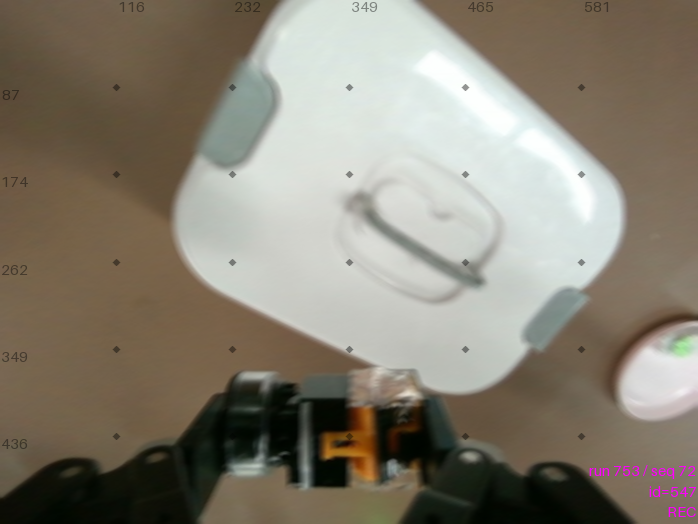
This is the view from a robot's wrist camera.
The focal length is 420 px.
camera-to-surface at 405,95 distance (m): 0.273
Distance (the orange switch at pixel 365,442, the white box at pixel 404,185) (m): 0.206
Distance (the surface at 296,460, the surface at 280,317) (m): 0.204
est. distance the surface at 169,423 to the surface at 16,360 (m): 0.185
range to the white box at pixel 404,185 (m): 0.300
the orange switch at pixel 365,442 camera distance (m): 0.131
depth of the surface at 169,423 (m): 0.542
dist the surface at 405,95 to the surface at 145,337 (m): 0.397
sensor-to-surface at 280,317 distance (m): 0.331
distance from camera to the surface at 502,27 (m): 0.410
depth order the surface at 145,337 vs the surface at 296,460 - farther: surface at 145,337
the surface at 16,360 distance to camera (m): 0.472
